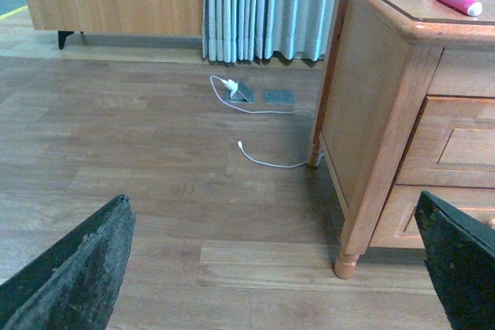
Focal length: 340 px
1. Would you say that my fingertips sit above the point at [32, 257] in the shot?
Yes.
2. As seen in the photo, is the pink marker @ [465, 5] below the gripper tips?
No.
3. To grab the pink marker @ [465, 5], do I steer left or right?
Right!
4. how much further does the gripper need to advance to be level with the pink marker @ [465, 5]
36.0 centimeters more.
